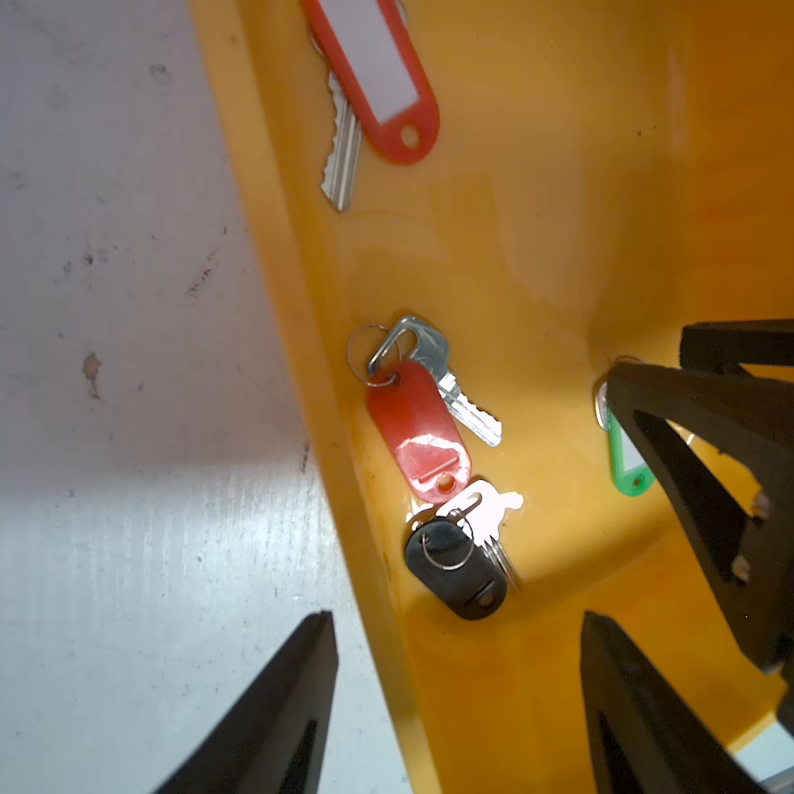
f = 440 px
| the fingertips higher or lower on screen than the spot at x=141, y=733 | Higher |
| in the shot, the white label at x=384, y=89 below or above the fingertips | Above |
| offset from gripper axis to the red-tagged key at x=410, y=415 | Left by 0.013 m; up by 0.020 m |
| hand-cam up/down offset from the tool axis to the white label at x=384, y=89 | Up by 0.102 m |
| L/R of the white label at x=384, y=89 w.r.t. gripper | Left |
